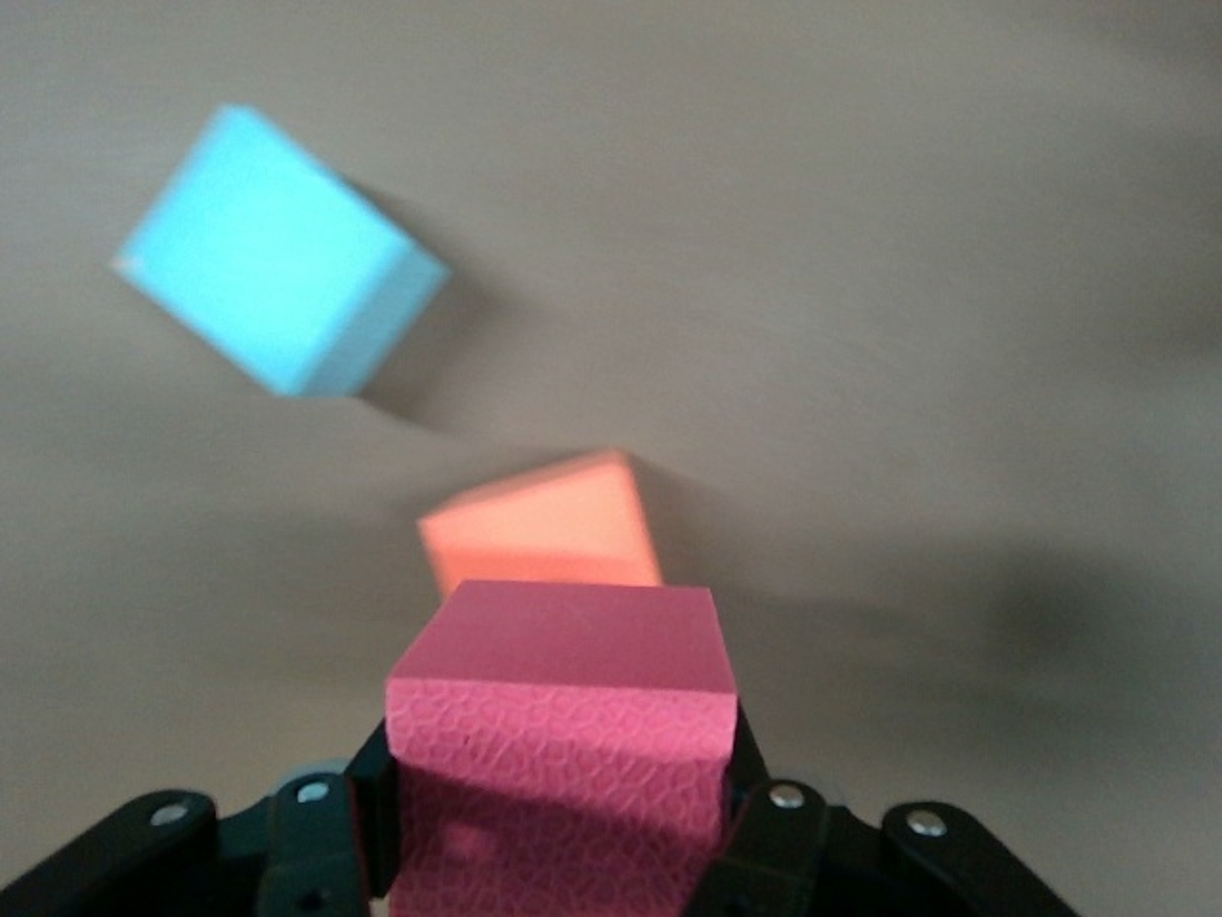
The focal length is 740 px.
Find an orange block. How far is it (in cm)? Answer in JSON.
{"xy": [541, 535], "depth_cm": 21.7}
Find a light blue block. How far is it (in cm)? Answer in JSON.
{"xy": [277, 255], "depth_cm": 21.1}
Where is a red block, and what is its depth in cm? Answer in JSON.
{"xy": [566, 736], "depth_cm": 12.1}
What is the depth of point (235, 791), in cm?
28.7
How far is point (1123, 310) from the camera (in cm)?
27.6
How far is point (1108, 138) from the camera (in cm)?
27.0
